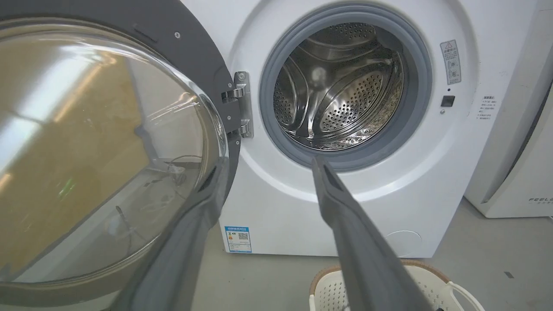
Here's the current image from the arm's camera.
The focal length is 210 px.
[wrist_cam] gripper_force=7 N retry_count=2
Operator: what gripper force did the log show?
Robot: the log showed a gripper force of 7 N.
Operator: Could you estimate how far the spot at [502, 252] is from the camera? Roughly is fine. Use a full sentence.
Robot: The camera sees the spot at [502, 252] at a depth of 0.60m.
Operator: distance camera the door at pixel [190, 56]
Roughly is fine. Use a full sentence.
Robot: The z-distance from the camera to the door at pixel [190, 56] is 0.30m.
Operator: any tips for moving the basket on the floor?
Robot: lift it by its handles
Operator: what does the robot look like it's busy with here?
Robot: it seems to be doing laundry, either loading or unloading a washing machine.
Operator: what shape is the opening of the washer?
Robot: round
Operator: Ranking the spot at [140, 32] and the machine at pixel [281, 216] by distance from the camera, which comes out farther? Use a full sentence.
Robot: As for the spot at [140, 32] and the machine at pixel [281, 216], the farther away is the machine at pixel [281, 216].
